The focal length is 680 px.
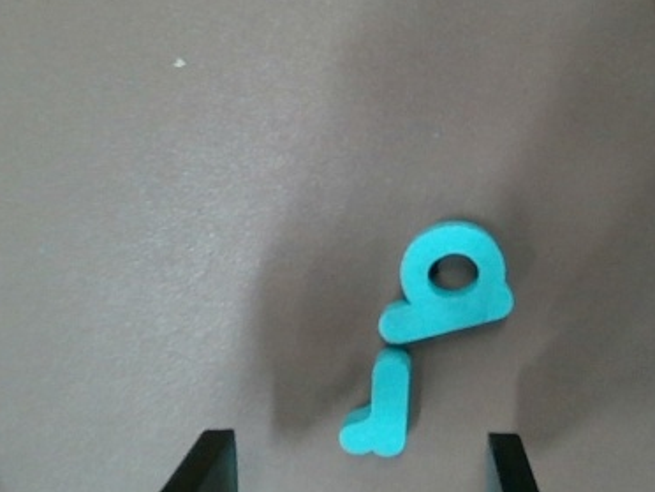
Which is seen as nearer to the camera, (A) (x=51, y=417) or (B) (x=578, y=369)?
(B) (x=578, y=369)

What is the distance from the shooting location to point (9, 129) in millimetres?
176

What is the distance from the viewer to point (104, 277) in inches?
7.07

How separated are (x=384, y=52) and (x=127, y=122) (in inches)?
2.54

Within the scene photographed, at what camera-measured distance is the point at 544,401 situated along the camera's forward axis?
0.541 ft

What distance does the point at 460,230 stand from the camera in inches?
6.00

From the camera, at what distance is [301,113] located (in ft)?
0.53

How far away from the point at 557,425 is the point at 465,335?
0.107 feet

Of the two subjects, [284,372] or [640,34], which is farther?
[284,372]

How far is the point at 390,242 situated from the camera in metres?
0.16

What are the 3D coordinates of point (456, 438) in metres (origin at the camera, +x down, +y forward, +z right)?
(0.048, 0.171, 0.033)

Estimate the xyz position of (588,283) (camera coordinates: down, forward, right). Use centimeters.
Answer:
(0.9, 15.7, 6.2)

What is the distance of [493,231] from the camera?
0.520 feet

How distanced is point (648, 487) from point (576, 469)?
1.9 centimetres

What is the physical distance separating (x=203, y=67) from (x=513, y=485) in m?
0.11

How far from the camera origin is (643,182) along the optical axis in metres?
0.15

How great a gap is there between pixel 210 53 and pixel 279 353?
0.07m

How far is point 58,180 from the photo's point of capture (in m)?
0.18

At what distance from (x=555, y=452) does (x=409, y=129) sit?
8.8 centimetres

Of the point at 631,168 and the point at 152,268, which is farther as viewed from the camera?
the point at 152,268

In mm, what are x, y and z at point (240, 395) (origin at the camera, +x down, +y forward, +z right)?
(38, 180, -22)
